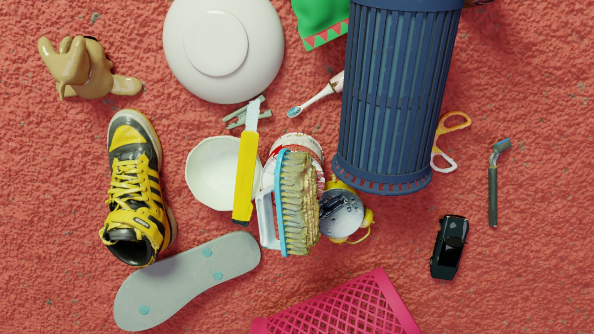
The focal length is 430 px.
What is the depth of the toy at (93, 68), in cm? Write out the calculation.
Edges: (38, 40), (141, 88)
Physical size parallel to the image plane ≈ 16.1 cm
Apparent size = √((141 - 38)² + (88 - 40)²) = 114 px
Distance from the camera = focal length × physical size / apparent size = 430 × 16.1 / 114 = 60.7 cm
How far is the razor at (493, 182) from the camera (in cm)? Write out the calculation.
Edges: (505, 138), (490, 226)
Physical size parallel to the image plane ≈ 13.8 cm
Apparent size = √((505 - 490)² + (226 - 138)²) = 89 px
Distance from the camera = focal length × physical size / apparent size = 430 × 13.8 / 89 = 66.7 cm
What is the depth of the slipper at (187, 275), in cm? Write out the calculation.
Edges: (114, 314), (257, 242)
Physical size parallel to the image plane ≈ 27.3 cm
Apparent size = √((257 - 114)² + (314 - 242)²) = 160 px
Distance from the camera = focal length × physical size / apparent size = 430 × 27.3 / 160 = 73.4 cm
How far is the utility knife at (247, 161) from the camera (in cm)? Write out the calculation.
Edges: (253, 100), (241, 224)
Physical size parallel to the image plane ≈ 17.8 cm
Apparent size = √((253 - 241)² + (224 - 100)²) = 125 px
Distance from the camera = focal length × physical size / apparent size = 430 × 17.8 / 125 = 61.2 cm
